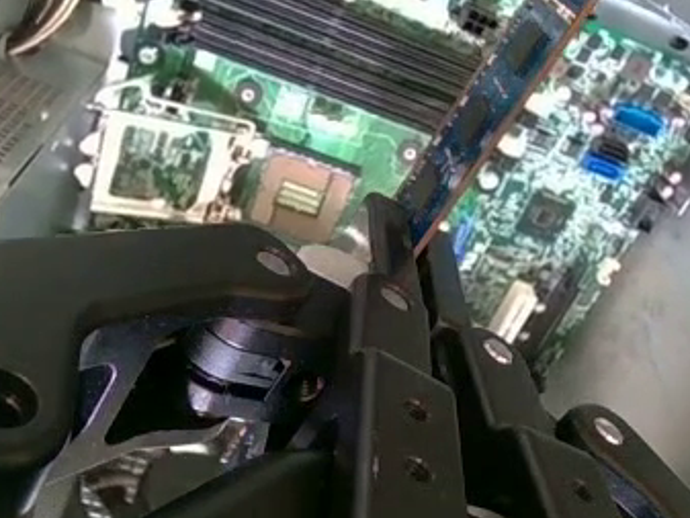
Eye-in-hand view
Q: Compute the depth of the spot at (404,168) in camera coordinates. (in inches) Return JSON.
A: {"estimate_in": 14.3}
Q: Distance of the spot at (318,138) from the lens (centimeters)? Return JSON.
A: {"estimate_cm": 35.5}
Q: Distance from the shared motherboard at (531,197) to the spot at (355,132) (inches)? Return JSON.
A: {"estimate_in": 3.4}
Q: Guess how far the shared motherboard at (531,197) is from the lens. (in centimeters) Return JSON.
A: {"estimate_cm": 36.9}
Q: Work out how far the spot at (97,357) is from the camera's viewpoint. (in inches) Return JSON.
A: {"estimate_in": 3.6}
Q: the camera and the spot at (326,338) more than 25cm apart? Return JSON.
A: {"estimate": false}
